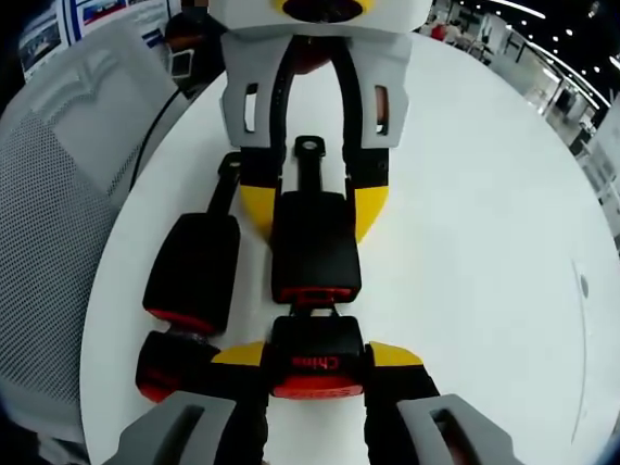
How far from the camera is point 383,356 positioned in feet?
0.285

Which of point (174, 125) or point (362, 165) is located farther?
point (174, 125)

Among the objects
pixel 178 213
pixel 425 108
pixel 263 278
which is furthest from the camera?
pixel 425 108

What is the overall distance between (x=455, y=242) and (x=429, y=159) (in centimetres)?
10.5

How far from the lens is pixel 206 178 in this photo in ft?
0.639

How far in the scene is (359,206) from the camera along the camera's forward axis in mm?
141

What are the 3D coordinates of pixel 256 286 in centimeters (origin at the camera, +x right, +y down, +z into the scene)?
(-3.6, 3.6, 14.9)

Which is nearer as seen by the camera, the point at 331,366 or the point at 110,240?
the point at 331,366

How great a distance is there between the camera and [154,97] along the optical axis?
21.9 cm

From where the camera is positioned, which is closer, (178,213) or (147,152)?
(178,213)

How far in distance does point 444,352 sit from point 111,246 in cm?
29.1

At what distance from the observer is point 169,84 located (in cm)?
23.4

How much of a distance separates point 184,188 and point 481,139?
411 millimetres

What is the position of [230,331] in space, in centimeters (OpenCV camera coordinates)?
(-5.1, 6.4, 13.3)

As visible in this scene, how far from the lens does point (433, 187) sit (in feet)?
0.669

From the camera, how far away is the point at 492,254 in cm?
16.9

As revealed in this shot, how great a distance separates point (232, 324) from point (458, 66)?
0.952 meters

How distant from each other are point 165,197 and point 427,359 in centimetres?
25.3

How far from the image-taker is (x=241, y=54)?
8.1 cm

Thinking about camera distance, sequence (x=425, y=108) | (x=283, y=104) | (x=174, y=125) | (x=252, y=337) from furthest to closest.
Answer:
(x=425, y=108), (x=174, y=125), (x=252, y=337), (x=283, y=104)

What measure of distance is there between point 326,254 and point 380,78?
10.1 cm

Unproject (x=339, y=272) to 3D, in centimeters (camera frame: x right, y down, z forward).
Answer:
(1.7, 2.2, 12.9)

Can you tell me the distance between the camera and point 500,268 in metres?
0.162
